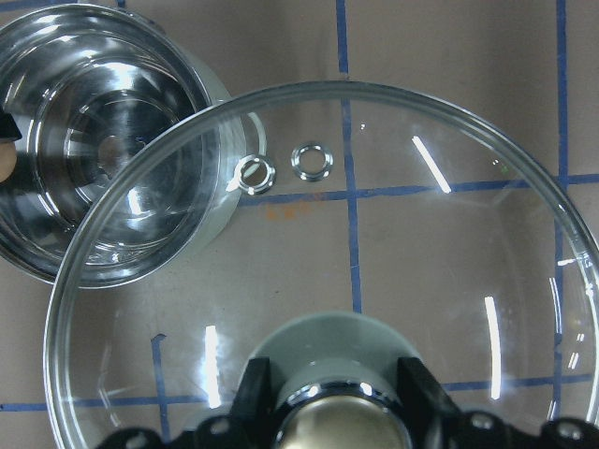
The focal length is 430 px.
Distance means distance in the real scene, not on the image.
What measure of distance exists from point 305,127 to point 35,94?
271mm

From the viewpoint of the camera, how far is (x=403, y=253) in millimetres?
499

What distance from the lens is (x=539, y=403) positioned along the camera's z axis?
513 mm

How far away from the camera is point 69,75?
425 millimetres

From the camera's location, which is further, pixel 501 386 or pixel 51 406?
pixel 501 386

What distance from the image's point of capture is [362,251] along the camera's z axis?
0.500 metres

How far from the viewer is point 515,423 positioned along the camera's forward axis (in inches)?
20.44

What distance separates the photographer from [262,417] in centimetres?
12.2

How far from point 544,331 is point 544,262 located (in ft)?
0.271

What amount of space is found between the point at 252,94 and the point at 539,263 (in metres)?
0.428

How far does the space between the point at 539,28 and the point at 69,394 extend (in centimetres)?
53.3

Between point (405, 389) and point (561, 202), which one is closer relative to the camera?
point (405, 389)

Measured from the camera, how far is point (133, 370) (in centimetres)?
52.6

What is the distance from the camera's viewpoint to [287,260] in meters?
0.504

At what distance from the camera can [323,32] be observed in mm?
473

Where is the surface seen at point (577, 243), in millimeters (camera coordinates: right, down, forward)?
(126, 10, 200)

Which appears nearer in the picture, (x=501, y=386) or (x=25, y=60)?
(x=25, y=60)

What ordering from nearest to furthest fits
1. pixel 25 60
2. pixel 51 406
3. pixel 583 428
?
pixel 583 428 → pixel 51 406 → pixel 25 60

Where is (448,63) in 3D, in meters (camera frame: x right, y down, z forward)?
(0.157, -0.173, 0.472)

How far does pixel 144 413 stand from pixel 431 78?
20.58 inches

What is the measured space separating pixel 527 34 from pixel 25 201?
21.35 inches

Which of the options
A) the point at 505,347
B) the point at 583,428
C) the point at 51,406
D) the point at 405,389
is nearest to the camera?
the point at 583,428

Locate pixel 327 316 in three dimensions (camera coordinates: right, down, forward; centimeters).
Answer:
(0.8, 3.5, 16.1)
